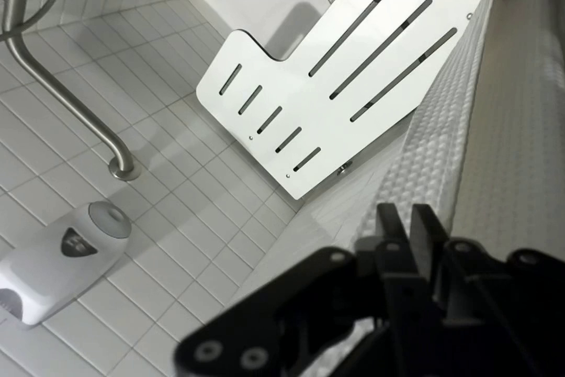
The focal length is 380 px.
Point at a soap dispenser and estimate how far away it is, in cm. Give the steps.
Position in the image: (46, 272)
Edges: (41, 229), (85, 291)
Size in the image = sqrt((85 - 41)^2 + (291 - 229)^2) = 76 px
Actual size ≈ 15.4 cm
Distance = focal length * actual size / size in the image = 380 * 15.4 / 76 = 77.0 cm
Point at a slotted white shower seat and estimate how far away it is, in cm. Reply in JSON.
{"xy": [308, 110], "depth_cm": 118.5}
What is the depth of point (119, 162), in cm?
105.7
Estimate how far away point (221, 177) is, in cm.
128.2
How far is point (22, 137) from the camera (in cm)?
94.9
